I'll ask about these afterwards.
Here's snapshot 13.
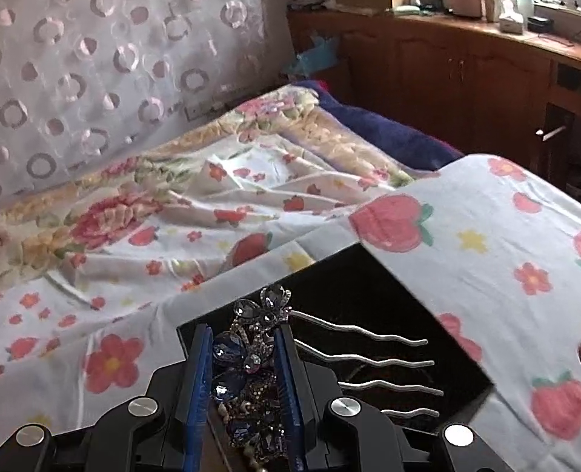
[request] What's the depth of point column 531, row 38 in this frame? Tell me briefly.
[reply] Estimated at 97.5 cm.
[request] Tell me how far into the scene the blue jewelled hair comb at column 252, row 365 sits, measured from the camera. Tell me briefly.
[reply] About 12.4 cm.
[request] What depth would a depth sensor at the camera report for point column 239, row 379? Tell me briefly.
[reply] 12.2 cm.
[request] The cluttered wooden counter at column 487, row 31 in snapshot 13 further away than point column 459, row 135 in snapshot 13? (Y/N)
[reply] N.
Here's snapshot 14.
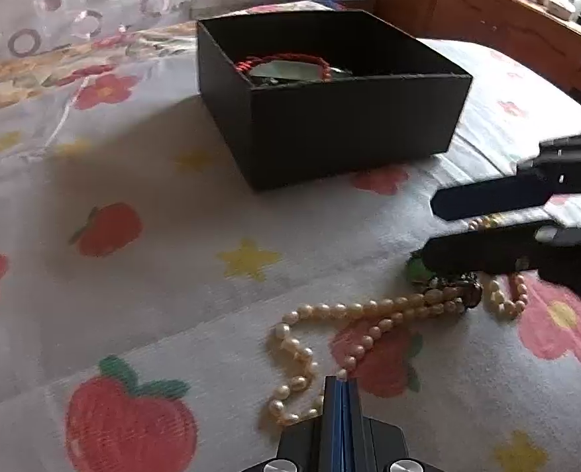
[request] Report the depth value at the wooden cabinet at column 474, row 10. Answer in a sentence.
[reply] It's 128.8 cm away.
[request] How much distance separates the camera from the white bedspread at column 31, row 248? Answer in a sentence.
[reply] Its depth is about 17.2 cm.
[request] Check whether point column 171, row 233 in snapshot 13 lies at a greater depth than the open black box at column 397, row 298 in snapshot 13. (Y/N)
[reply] Y.
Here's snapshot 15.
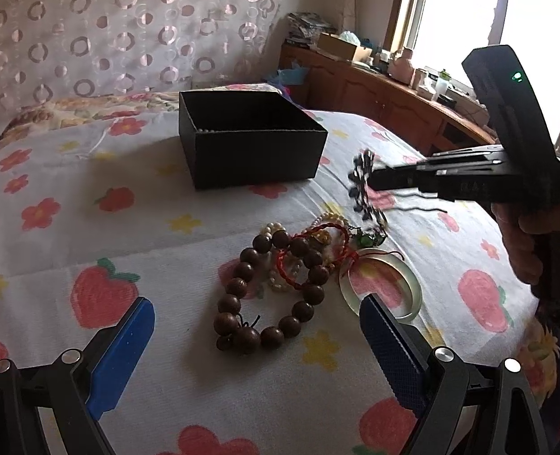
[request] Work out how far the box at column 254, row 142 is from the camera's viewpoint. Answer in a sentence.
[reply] It's 22.8 cm away.
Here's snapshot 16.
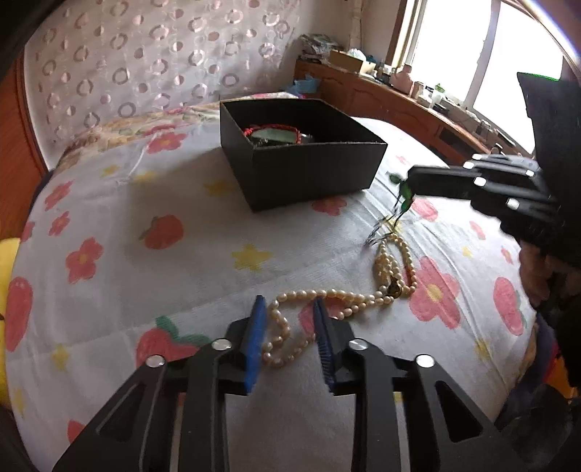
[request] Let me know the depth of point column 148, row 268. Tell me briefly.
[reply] Approximately 13.2 cm.
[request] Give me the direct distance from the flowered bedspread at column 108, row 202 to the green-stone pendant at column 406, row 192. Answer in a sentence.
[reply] It's about 25.5 cm.
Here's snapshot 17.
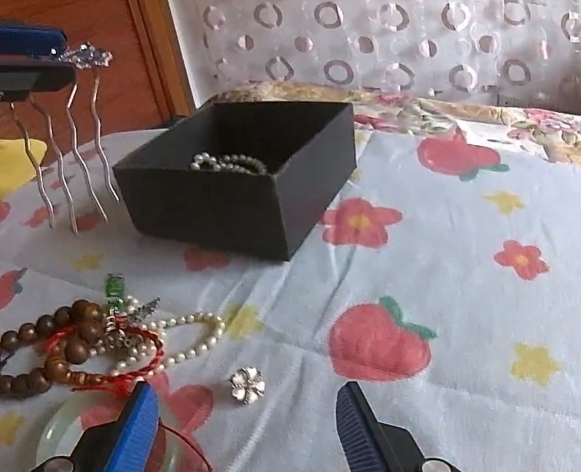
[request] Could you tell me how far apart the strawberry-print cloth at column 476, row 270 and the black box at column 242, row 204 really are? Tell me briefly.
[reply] Around 13.6 cm.
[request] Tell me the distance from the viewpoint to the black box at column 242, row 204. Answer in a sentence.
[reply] I'd estimate 21.9 cm.
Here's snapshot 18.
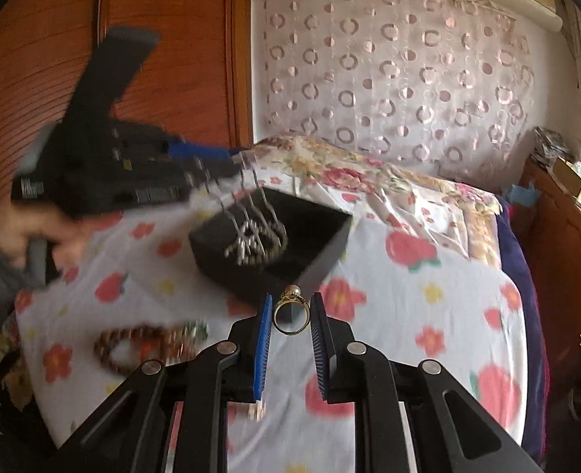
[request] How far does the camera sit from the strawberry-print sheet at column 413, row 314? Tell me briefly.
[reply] Somewhere near 22.6 cm.
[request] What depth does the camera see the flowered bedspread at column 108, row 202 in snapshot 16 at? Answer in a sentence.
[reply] The depth is 16.2 cm.
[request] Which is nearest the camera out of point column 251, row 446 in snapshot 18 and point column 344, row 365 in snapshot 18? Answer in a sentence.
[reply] It looks like point column 344, row 365 in snapshot 18 is nearer.
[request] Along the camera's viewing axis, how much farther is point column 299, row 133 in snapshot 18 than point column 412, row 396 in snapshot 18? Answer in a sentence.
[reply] The gap is 205.0 cm.
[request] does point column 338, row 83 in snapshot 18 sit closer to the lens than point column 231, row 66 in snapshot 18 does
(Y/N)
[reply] N.
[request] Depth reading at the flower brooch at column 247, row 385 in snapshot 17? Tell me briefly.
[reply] Depth: 16.0 cm.
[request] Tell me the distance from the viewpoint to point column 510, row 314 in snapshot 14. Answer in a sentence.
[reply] The camera is 15.9 cm from point column 510, row 314 in snapshot 14.
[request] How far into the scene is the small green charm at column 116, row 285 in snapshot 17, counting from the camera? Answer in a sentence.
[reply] It's 22.6 cm away.
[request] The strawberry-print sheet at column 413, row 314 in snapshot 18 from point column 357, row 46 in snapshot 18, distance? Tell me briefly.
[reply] 199.7 cm
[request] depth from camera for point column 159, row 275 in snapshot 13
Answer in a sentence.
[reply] That's 70.7 cm.
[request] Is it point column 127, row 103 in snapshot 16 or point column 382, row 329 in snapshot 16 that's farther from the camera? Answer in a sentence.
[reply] It would be point column 127, row 103 in snapshot 16.
